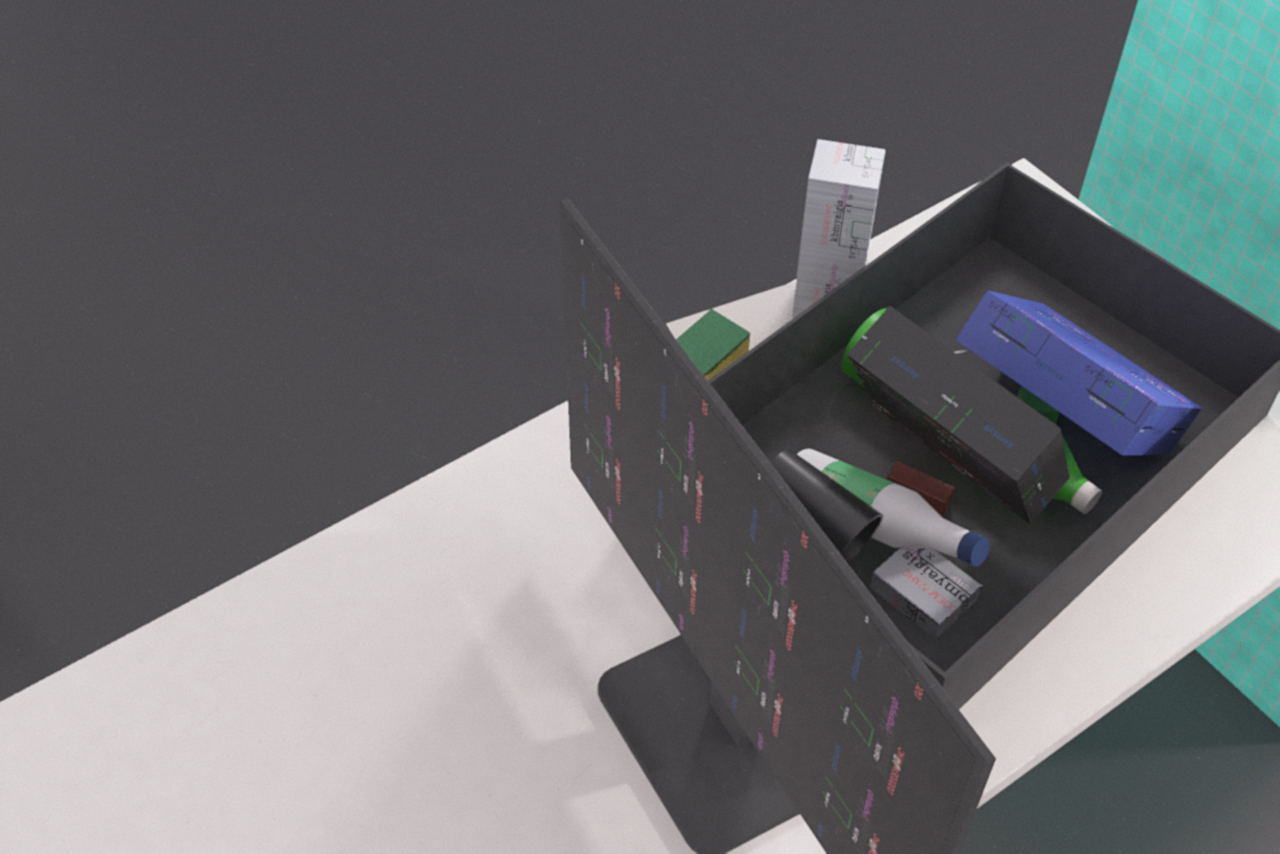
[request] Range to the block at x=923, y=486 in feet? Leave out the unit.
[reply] 5.5
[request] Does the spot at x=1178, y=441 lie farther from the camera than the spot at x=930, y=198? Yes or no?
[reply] no
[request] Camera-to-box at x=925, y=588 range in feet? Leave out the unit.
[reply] 5.2
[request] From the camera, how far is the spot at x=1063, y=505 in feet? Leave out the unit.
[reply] 5.6
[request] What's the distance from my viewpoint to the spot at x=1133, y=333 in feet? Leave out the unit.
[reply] 6.1
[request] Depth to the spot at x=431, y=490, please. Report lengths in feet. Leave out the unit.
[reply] 5.6
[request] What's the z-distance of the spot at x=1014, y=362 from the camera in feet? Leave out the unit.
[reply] 5.4
